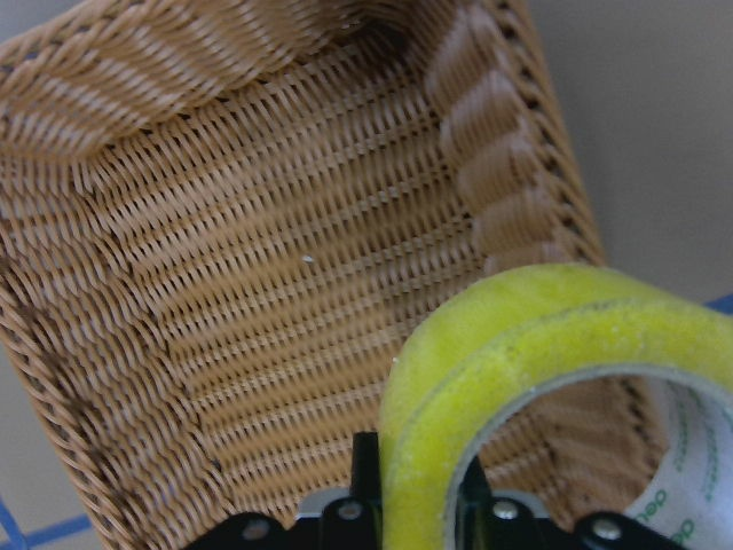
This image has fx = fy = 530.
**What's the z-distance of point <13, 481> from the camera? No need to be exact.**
Point <13, 481> appears at a camera distance of 0.31 m.

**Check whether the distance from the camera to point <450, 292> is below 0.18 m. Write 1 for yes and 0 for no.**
0

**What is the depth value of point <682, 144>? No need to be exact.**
From the lens, point <682, 144> is about 0.24 m away.

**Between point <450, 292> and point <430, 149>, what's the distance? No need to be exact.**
The Euclidean distance from point <450, 292> to point <430, 149> measures 0.07 m.

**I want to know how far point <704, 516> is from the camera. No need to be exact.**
Along the camera's viewing axis, point <704, 516> is 0.15 m out.

